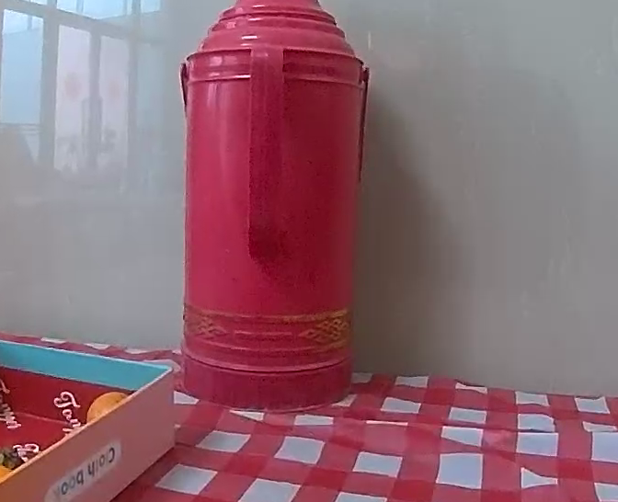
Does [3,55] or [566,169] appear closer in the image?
[566,169]

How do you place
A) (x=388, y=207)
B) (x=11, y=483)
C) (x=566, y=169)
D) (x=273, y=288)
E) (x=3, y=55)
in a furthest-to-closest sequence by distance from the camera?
1. (x=3, y=55)
2. (x=388, y=207)
3. (x=566, y=169)
4. (x=273, y=288)
5. (x=11, y=483)

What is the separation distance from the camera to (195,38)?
692 mm

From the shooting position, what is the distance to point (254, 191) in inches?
19.14

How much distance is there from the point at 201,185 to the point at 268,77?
0.384ft

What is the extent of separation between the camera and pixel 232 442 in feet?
1.57

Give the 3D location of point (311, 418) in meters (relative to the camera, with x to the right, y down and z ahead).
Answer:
(0.002, 0.129, 0.518)

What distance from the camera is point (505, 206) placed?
62.8cm

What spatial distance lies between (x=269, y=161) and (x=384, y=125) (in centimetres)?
20.3

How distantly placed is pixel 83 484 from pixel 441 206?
0.42 meters

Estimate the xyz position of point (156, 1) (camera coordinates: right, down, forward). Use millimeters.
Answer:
(-163, -275, 700)

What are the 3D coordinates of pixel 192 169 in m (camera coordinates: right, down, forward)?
(-0.095, -0.068, 0.557)

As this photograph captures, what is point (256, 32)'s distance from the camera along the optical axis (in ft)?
1.69

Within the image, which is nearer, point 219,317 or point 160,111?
point 219,317

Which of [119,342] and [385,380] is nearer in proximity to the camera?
[385,380]

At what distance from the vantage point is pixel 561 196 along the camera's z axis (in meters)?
0.61

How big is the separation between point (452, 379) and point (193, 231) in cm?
28.9

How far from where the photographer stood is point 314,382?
0.55m

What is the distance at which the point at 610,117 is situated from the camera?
59.4 centimetres

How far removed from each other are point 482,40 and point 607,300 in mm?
272

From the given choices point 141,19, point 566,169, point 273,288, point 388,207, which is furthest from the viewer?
point 141,19

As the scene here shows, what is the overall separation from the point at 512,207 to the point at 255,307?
26.5cm

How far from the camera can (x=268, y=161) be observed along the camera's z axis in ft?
1.58
